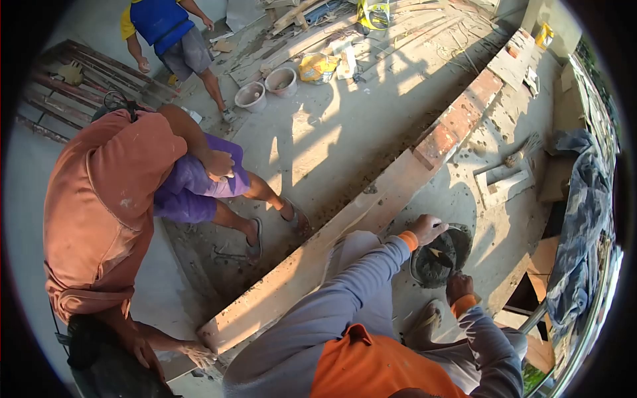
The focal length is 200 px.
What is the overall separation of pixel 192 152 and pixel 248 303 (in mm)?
569

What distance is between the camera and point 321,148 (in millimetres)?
1246

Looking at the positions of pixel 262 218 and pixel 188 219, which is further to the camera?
pixel 262 218

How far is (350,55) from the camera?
1.30 m

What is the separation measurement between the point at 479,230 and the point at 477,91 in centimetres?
72.3

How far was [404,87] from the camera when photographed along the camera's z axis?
4.101 ft

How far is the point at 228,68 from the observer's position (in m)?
1.68

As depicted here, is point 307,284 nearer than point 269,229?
Yes

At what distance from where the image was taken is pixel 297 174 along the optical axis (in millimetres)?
1223

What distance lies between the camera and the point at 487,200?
0.66m

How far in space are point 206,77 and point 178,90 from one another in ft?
4.38

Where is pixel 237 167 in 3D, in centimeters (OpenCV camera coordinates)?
(-32.2, -12.7, 75.5)

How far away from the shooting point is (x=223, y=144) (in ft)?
2.31

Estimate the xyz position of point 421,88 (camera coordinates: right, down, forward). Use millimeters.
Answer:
(776, -847, 1233)

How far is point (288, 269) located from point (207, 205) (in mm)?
421

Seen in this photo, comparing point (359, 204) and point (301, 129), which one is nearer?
point (359, 204)

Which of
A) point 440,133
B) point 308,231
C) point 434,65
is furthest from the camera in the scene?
point 434,65

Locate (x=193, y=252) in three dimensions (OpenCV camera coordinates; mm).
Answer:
(-871, 369, 1196)

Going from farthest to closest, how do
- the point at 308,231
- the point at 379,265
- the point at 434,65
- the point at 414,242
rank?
the point at 434,65, the point at 308,231, the point at 414,242, the point at 379,265

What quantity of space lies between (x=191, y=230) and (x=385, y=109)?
1.61 m

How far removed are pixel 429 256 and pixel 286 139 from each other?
1095 millimetres

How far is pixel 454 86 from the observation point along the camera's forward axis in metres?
1.20

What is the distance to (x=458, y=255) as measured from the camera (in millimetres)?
567
